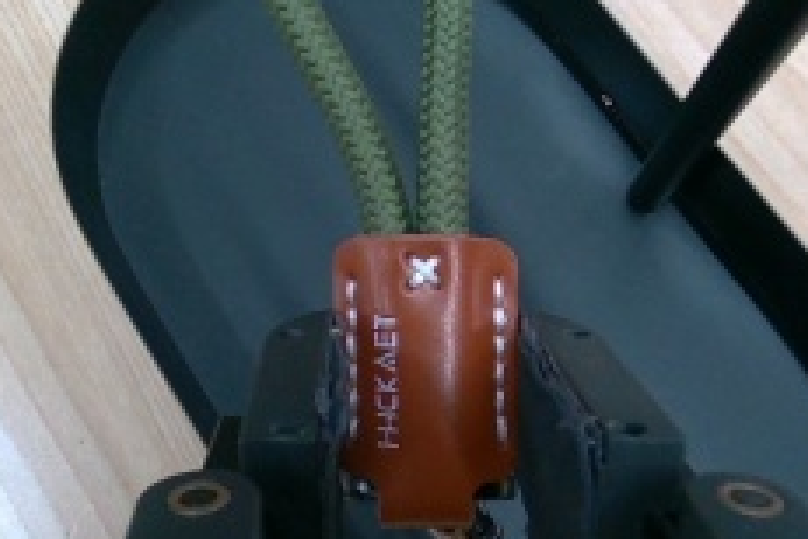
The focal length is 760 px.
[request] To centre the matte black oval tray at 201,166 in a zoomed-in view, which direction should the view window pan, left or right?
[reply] left
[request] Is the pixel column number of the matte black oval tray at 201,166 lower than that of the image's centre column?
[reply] yes
